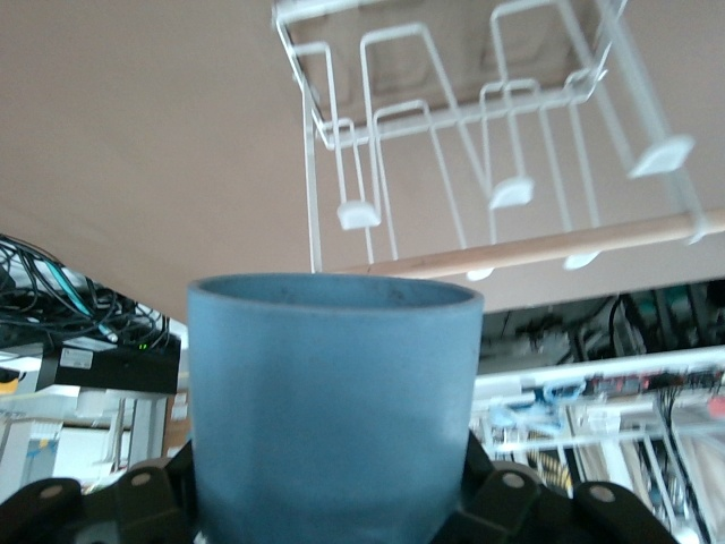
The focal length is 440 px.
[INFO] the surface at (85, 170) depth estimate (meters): 0.407
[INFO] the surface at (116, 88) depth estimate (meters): 0.326
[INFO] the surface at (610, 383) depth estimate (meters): 1.925
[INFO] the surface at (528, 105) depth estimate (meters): 0.380
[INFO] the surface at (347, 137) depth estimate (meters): 0.395
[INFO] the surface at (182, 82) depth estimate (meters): 0.327
